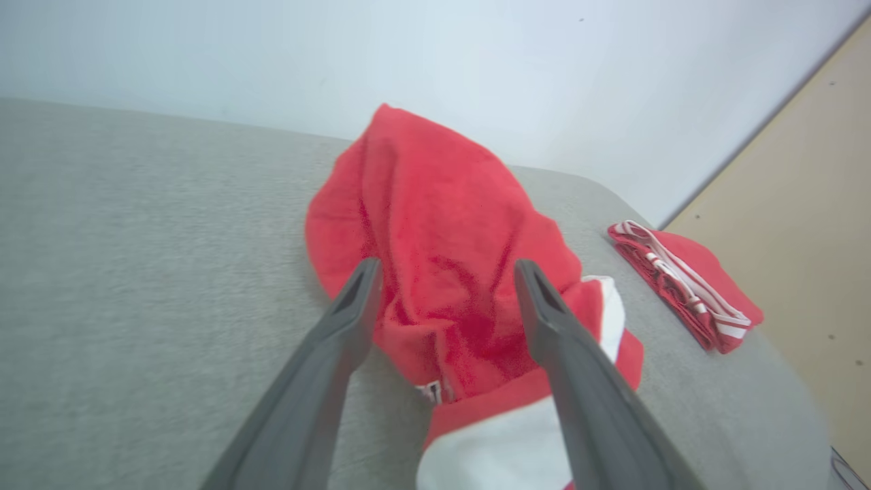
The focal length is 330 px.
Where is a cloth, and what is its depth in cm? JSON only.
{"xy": [676, 264], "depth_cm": 34.5}
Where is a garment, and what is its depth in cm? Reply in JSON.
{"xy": [422, 205], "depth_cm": 15.1}
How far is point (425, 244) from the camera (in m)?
0.149
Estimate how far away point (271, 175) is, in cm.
24.7
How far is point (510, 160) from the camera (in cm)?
69.7
